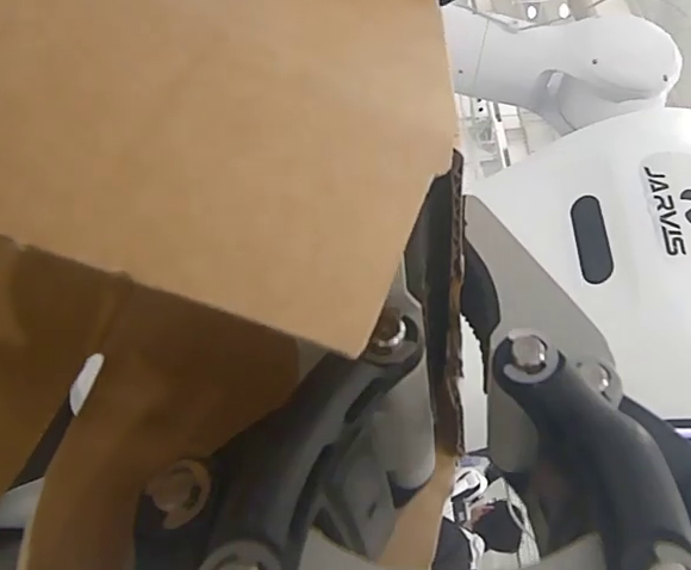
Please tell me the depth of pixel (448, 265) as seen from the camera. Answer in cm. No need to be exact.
About 11 cm
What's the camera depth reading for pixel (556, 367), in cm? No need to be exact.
About 8 cm
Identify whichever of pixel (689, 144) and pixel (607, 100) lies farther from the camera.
Pixel (607, 100)
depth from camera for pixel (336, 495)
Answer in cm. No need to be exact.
About 8 cm
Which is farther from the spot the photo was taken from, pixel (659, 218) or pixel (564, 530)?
Pixel (659, 218)
